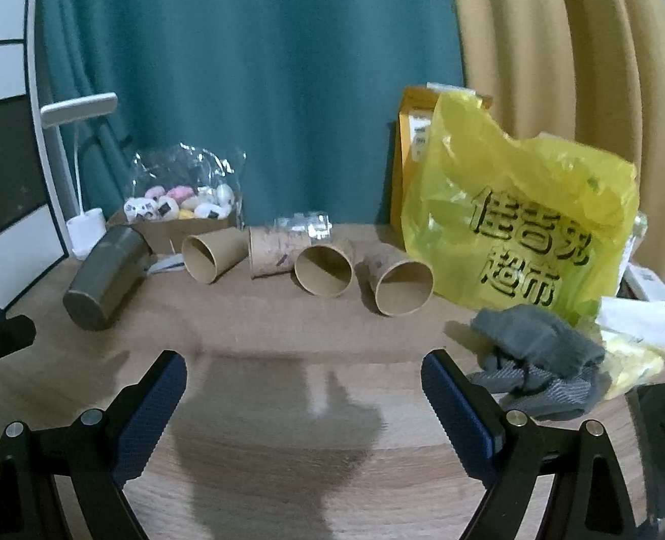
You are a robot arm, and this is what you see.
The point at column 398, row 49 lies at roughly 421 mm from the camera.
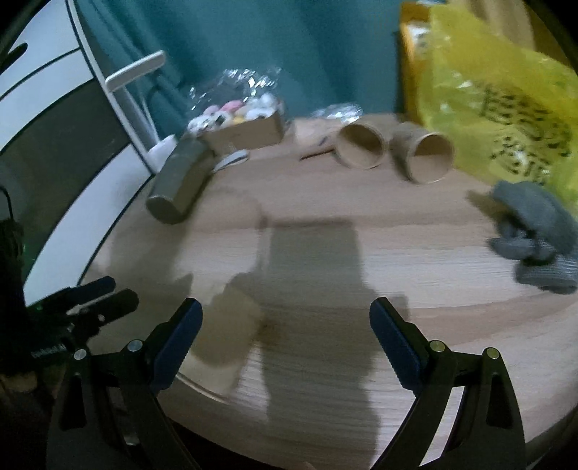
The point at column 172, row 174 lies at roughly 317 mm from the camera.
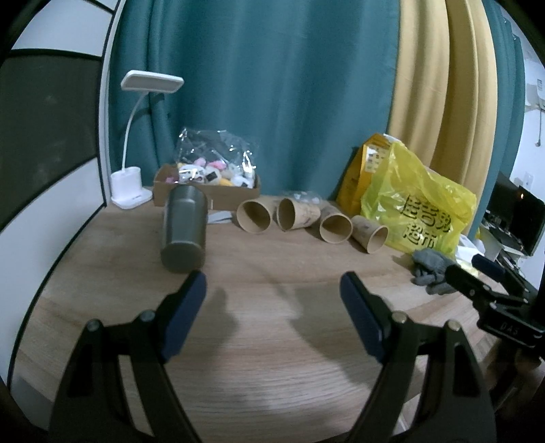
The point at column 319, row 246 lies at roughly 435 mm from the camera.
